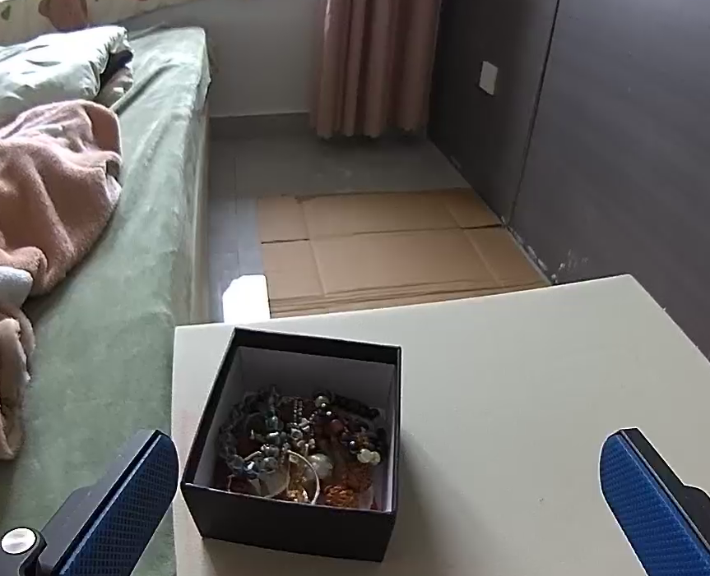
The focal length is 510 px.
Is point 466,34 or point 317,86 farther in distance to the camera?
point 317,86

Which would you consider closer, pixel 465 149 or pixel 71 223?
pixel 71 223

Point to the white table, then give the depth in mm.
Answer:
(531, 536), 257 mm

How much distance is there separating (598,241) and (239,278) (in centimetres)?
79.8

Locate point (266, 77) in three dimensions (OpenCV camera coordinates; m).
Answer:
(-0.313, -0.729, 1.637)

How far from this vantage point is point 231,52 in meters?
1.546

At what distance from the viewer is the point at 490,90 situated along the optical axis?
134.8 centimetres

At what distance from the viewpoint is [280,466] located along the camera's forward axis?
0.265m

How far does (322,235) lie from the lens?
4.252ft

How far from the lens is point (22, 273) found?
343 millimetres

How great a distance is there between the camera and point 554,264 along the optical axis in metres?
1.154

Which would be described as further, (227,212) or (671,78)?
(227,212)

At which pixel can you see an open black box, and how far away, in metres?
[292,515], 0.217 metres

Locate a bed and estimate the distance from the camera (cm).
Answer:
[111, 306], 39.0 cm

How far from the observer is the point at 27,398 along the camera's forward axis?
305 millimetres

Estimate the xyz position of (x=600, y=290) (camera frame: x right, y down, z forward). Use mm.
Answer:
(232, 3, 441)

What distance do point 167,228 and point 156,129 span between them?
280 millimetres

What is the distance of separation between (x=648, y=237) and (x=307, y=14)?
1294 millimetres

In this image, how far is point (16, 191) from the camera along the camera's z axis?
1.329 feet

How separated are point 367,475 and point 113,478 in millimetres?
196
